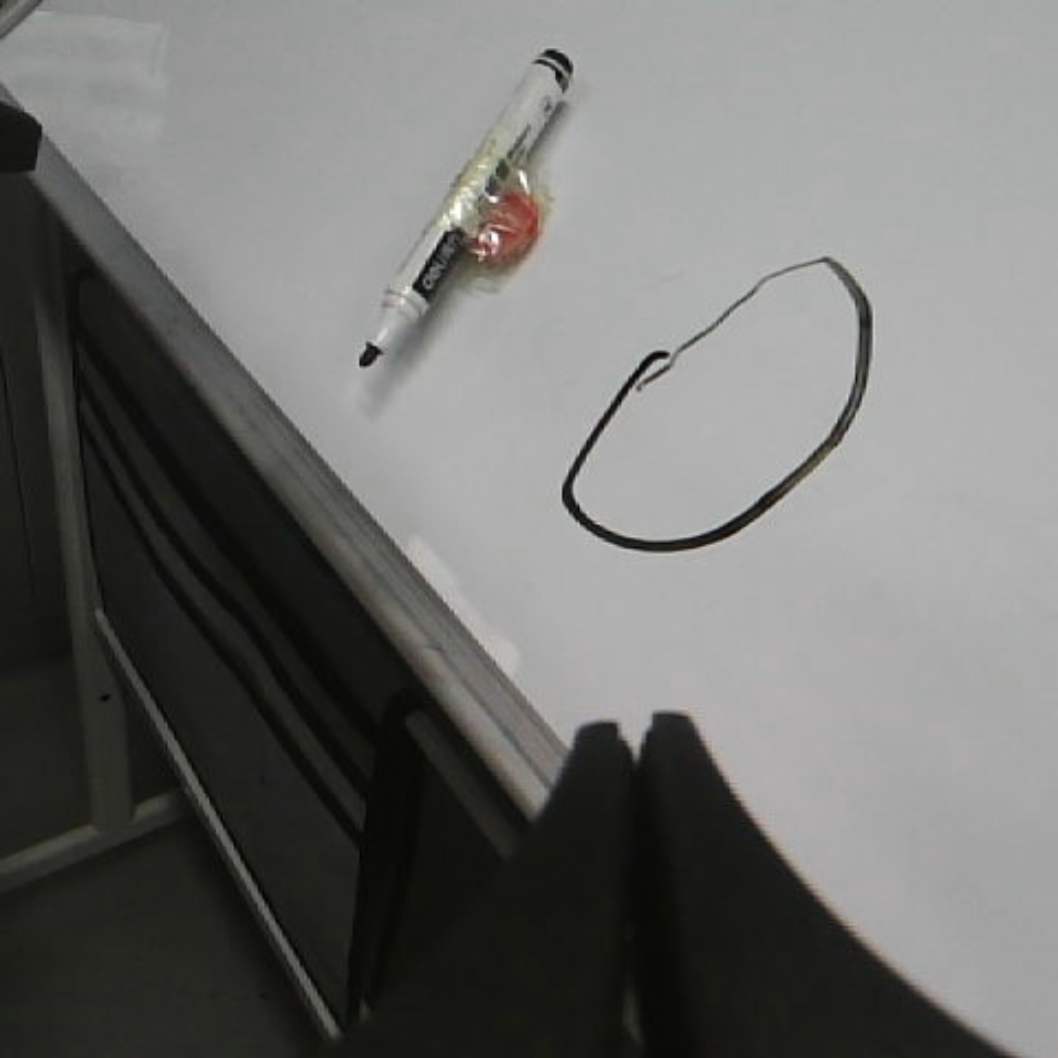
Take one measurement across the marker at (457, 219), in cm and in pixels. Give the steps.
True span ≈ 13.4 cm
Opposite edges: (364, 364), (563, 55)
Span in pixels = sqrt((563 - 364)^2 + (364 - 55)^2) = 368 px
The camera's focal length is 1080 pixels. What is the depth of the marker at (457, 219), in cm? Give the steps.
Distance = focal length * true span / span in pixels = 1080 * 13.4 / 368 = 39.3 cm
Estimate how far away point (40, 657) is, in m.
1.316
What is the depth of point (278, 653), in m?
0.533
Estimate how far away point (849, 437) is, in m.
0.313
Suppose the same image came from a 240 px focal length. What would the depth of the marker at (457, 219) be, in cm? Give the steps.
Distance = focal length * true span / span in pixels = 240 * 13.4 / 368 = 8.7 cm
